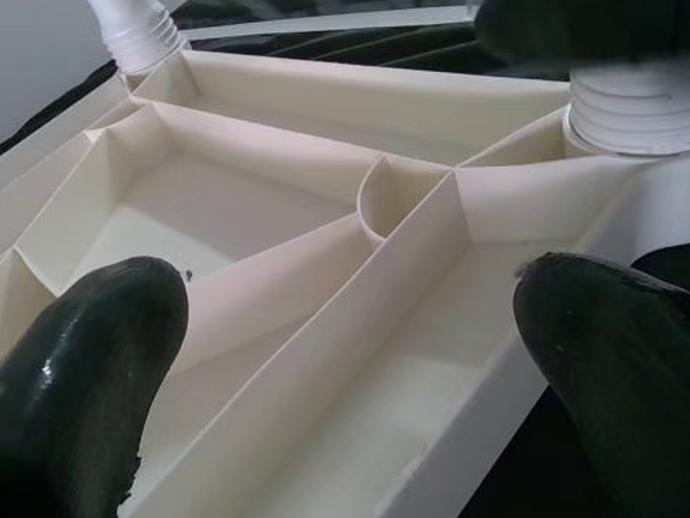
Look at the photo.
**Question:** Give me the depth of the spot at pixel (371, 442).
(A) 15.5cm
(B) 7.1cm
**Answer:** (A)

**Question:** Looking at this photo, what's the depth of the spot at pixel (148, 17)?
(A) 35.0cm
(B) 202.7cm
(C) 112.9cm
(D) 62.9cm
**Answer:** (A)

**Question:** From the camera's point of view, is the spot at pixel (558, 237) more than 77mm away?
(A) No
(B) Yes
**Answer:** (B)

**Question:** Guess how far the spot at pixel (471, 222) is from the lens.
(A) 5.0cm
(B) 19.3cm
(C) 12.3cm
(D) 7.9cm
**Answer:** (B)

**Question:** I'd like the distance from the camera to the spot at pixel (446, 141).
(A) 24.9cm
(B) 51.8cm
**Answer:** (A)

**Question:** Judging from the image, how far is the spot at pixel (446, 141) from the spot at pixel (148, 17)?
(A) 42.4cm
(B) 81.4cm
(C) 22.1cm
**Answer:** (C)

